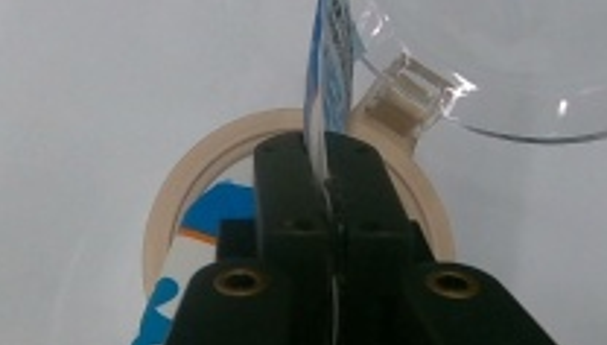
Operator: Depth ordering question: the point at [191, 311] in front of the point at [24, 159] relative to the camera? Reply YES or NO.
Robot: YES
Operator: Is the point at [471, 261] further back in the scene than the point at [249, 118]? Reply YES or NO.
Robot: YES
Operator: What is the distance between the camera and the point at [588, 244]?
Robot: 0.276 m
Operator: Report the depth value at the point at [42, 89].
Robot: 0.252 m
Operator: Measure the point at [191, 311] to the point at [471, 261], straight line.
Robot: 0.209 m
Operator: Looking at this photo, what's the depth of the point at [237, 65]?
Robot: 0.269 m
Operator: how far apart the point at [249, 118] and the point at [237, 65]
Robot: 0.109 m
